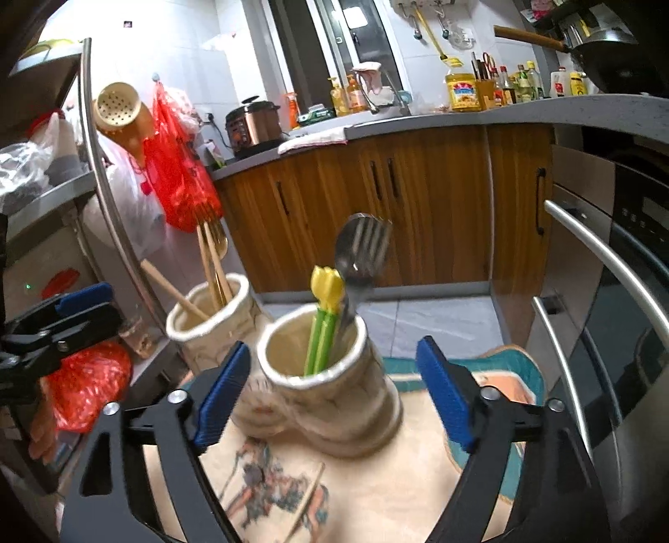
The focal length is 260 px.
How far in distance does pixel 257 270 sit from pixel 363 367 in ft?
4.027

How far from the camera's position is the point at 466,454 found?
0.160 m

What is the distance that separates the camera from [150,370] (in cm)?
44.7

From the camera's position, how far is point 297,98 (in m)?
1.385

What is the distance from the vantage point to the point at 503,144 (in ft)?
1.828

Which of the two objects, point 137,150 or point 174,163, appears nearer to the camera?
point 137,150

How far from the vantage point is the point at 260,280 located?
1.351 meters

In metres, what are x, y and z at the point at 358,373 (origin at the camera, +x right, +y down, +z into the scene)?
(0.016, 0.064, 0.160)

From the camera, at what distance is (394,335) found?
1.018m

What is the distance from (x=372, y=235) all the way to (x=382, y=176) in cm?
81.5

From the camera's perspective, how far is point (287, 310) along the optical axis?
52.52 inches

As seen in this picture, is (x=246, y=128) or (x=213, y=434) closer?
(x=213, y=434)

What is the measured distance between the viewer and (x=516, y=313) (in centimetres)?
65.0

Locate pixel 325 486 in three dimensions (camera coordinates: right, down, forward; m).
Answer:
(-0.008, 0.184, 0.170)

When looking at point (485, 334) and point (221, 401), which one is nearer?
point (221, 401)

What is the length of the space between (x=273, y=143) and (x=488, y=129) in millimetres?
921

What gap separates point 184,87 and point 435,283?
5.038ft

